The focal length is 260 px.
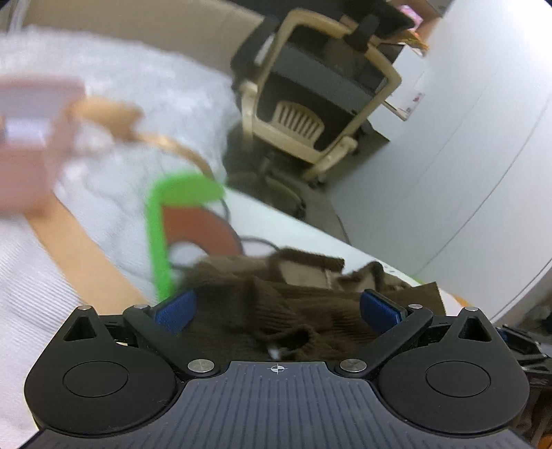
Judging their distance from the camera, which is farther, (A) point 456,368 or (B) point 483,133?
(B) point 483,133

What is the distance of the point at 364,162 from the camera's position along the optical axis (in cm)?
153.9

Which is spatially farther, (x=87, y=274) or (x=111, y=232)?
(x=111, y=232)

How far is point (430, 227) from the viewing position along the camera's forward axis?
38.38 inches

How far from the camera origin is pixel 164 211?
0.21 m

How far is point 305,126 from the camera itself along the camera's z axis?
2.909 ft

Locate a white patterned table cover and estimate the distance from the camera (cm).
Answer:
[311,238], 28.8 cm

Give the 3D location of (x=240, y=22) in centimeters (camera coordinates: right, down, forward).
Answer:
(-16.3, -89.4, 84.0)

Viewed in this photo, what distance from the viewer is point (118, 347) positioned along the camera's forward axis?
61mm

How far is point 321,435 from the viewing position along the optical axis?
0.04m

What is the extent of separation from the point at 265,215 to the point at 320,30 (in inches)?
28.17

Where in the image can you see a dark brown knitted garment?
[276, 311]

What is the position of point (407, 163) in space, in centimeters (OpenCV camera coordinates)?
(67.3, -34.8, 119.2)

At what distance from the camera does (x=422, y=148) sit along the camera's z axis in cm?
111.5

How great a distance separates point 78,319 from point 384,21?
96.2 cm

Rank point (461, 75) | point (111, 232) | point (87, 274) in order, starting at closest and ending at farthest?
1. point (87, 274)
2. point (111, 232)
3. point (461, 75)

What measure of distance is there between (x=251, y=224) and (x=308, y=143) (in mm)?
748

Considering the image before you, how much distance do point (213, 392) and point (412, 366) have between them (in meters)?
0.05

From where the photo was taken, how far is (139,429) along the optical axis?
0.116 ft
